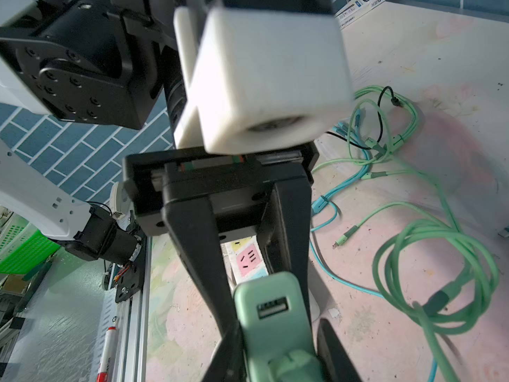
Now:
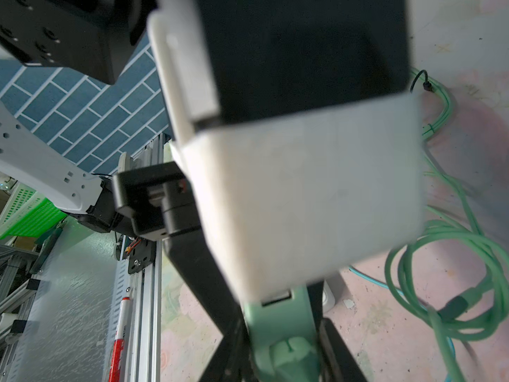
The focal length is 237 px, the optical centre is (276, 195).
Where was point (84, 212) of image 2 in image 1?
[71, 238]
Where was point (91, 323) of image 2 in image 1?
[74, 358]
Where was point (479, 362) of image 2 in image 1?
[463, 360]
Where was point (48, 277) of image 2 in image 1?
[33, 314]
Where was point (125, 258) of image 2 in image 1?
[113, 287]
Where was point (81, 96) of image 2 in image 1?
[76, 130]
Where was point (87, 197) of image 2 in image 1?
[75, 223]
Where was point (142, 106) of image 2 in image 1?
[135, 138]
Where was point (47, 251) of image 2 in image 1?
[34, 287]
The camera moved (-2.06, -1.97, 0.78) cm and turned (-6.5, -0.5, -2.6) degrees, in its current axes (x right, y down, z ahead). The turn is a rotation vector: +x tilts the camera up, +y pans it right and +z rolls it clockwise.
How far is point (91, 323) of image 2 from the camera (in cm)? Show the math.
In image 1: (74, 358)
Lens distortion: small, but non-square pixels can throw off triangulation
Estimated depth ≈ 49.3 cm
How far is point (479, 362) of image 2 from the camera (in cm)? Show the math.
In image 1: (463, 360)
Lens distortion: small, but non-square pixels can throw off triangulation
Estimated depth ≈ 20.1 cm
